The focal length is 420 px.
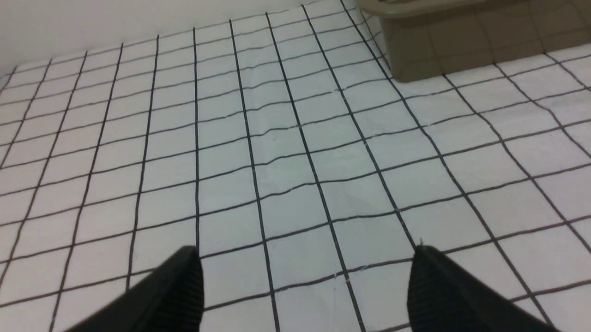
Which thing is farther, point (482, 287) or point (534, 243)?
point (534, 243)

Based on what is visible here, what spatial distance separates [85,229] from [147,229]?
5.3cm

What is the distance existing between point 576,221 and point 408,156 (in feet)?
0.39

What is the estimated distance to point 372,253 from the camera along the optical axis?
0.27 meters

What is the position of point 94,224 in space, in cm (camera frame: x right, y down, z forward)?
(-16.0, 4.2, 33.0)

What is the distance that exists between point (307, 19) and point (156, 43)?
19.7 cm

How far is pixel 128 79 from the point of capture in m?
0.49

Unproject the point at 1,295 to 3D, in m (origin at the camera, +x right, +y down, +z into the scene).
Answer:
(-0.209, 0.088, 0.294)

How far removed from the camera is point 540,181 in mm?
292

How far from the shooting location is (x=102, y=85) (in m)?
0.49

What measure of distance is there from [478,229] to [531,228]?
3.2cm

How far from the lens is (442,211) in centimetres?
28.7

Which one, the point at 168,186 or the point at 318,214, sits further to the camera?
the point at 168,186

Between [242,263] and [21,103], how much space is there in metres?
0.38

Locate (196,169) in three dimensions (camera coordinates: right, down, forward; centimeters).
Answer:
(-8.7, -0.2, 35.8)

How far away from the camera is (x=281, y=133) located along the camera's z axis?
37.4 centimetres

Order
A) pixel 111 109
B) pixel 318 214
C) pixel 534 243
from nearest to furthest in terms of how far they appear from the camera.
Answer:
pixel 534 243 → pixel 318 214 → pixel 111 109

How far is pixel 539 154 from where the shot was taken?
308mm

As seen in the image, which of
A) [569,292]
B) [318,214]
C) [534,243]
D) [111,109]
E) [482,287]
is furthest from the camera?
[111,109]

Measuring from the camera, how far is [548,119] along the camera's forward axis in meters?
0.33

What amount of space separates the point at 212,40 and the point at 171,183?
0.807 feet

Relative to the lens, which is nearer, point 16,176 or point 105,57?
point 16,176

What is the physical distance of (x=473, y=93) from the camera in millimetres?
369
